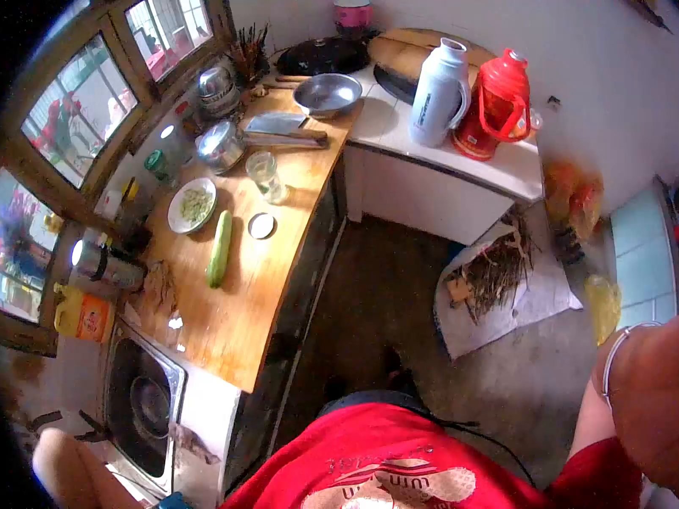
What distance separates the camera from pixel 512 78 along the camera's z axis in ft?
1.44

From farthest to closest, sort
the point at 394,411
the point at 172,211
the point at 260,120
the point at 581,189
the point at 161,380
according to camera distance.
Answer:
the point at 581,189 → the point at 260,120 → the point at 172,211 → the point at 161,380 → the point at 394,411

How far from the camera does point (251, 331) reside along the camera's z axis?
555mm

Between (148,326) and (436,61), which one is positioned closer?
(436,61)

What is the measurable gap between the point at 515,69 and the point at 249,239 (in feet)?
2.71

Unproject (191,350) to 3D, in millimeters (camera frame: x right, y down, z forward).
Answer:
(-379, 233, 545)

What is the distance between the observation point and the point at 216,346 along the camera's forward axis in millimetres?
544

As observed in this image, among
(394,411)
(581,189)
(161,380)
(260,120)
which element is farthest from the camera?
(581,189)

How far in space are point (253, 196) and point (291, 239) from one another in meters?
0.17

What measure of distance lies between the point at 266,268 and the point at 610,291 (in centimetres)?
214.0

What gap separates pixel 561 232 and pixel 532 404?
3.699 ft

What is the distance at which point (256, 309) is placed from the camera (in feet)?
1.89

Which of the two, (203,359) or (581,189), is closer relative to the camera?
(203,359)

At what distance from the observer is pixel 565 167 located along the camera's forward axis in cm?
116.8

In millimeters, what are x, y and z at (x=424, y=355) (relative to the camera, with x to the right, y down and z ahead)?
(420, 511, 1194)

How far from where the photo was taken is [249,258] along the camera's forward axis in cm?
62.2

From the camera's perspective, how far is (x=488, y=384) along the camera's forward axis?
1.09m

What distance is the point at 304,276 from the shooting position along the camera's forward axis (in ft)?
3.36

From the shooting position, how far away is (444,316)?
1229 mm

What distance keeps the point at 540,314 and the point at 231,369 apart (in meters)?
1.59

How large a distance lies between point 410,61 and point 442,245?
36.48 inches

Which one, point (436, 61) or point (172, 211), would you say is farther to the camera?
point (172, 211)

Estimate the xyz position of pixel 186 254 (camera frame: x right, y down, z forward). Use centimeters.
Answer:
(-42.2, -0.3, 62.6)
